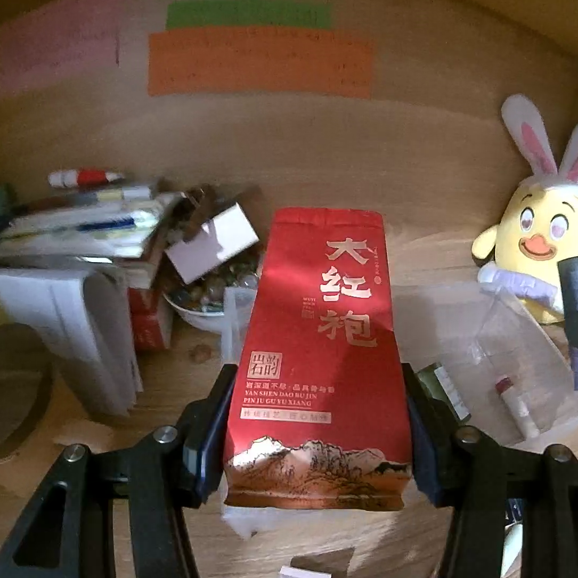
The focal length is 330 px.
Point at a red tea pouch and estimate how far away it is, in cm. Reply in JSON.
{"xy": [319, 423], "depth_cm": 8.4}
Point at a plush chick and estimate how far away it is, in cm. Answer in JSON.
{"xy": [553, 219], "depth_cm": 29.0}
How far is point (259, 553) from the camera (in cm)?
15.4
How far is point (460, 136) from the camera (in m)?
0.32
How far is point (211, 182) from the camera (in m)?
0.29
